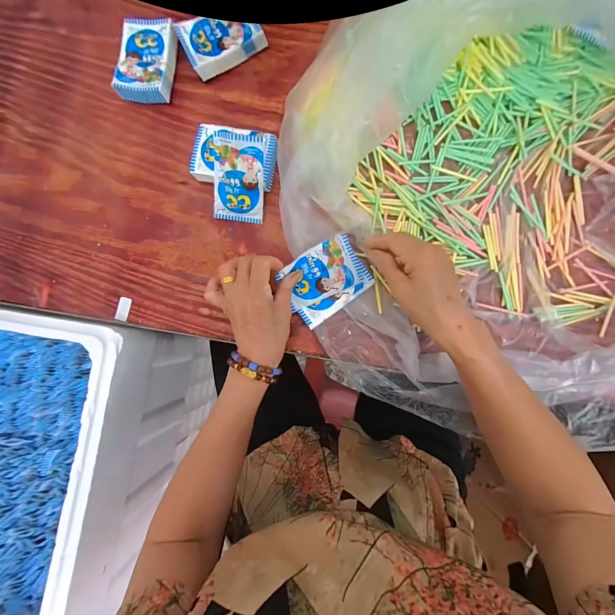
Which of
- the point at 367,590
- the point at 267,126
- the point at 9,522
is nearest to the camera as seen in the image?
the point at 367,590

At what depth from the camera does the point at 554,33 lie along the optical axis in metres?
0.35

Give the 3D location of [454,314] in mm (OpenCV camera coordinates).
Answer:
(143, 7, 285)

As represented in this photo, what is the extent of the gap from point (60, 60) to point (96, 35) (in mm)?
67

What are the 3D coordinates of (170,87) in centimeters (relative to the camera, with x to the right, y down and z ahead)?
(-19.6, -31.3, 41.7)

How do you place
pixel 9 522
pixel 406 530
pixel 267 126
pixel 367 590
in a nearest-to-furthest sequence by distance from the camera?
pixel 367 590 → pixel 406 530 → pixel 267 126 → pixel 9 522

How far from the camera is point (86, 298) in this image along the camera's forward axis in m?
0.41

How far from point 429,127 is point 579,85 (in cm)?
18.6

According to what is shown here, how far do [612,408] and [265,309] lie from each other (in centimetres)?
39.3

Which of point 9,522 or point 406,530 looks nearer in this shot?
point 406,530

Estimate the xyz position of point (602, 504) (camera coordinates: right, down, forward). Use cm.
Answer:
(26.5, 17.6, 26.2)

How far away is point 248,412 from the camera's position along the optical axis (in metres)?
0.33

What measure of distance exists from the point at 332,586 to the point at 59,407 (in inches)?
20.96

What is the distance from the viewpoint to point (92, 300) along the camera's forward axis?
0.41m

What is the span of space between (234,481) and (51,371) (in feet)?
1.36

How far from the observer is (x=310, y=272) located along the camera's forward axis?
372mm

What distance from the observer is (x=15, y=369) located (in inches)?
20.47

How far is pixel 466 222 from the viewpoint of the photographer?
37.5 cm

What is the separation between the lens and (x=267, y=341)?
1.069ft

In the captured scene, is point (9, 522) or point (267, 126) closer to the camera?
point (267, 126)

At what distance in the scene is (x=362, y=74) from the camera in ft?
0.98

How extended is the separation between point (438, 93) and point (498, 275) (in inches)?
9.81

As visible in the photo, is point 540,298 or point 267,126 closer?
point 540,298
